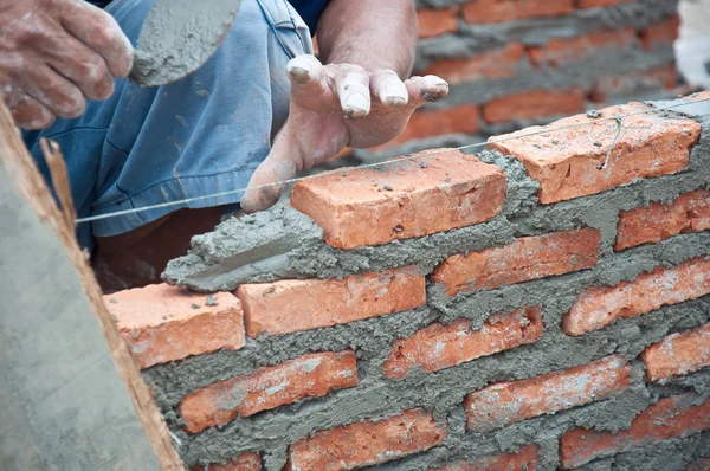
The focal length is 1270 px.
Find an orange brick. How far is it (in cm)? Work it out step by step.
Position in the image: (402, 199)
Edges: (294, 206), (504, 185)
Size in pixels = √((504 - 294)² + (206 - 185)²) = 211 px
Actual size ≈ 19.0 cm
Distance from the camera = focal length × actual size / size in pixels = 1270 × 19.0 / 211 = 114.4 cm
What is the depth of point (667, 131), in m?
1.21
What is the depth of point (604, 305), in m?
1.24
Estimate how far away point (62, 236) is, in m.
0.94
